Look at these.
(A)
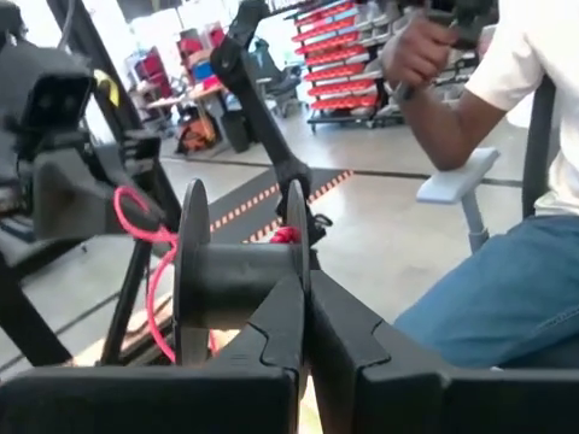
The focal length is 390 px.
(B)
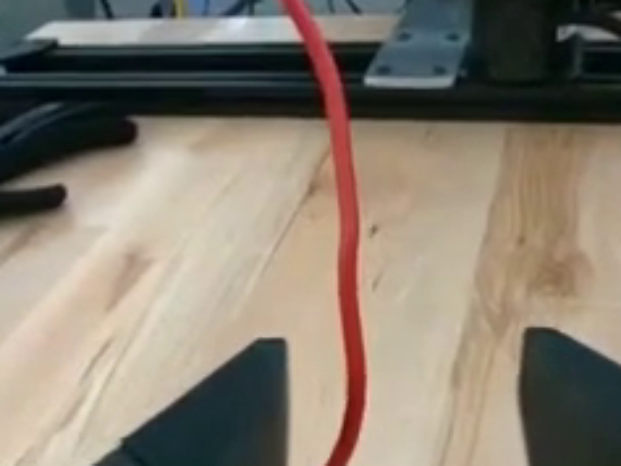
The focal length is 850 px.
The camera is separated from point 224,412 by three inches.
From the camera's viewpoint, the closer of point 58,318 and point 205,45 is point 58,318.
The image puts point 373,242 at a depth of fifteen inches.
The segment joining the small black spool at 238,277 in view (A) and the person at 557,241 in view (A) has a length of thirty-one inches.
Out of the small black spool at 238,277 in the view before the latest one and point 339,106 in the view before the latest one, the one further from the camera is point 339,106 in the view before the latest one.
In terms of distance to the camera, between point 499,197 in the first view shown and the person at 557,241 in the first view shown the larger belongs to point 499,197 in the first view shown.
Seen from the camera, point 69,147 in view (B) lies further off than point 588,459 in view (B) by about sixteen inches.
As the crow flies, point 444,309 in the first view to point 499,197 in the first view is sixty-eight inches.
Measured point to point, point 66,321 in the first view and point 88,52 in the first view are ninety-three inches apart.
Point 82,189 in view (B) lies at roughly eighteen inches from the camera.
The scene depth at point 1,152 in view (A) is ten inches.
